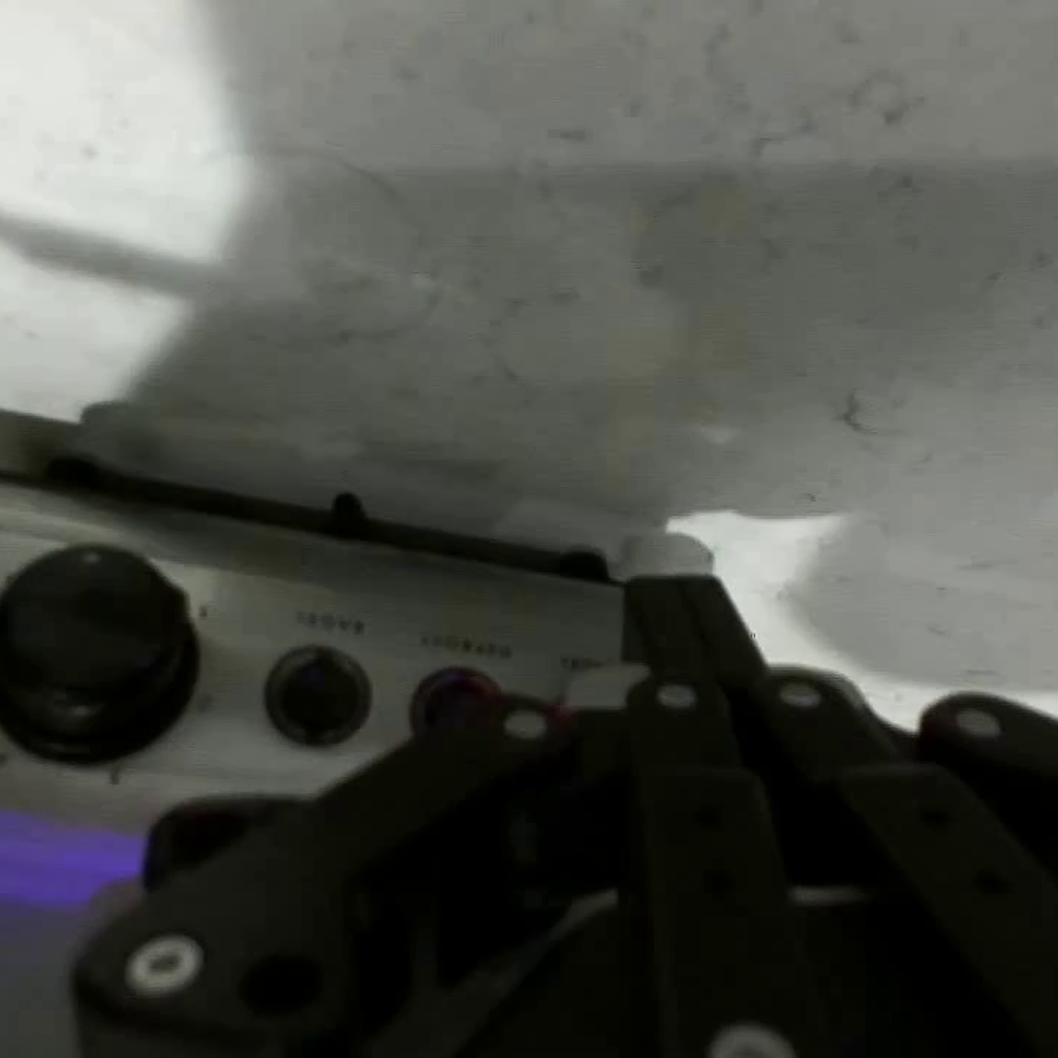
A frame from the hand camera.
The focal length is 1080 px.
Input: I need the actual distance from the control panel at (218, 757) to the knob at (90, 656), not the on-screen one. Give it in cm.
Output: Around 2.4 centimeters.
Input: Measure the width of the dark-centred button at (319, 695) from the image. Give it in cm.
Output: Around 1.7 centimeters.
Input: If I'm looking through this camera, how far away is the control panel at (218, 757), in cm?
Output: Around 16.1 centimeters.
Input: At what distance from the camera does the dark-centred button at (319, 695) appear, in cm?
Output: Around 17.0 centimeters.
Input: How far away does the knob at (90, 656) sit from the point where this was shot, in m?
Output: Around 0.153 meters.
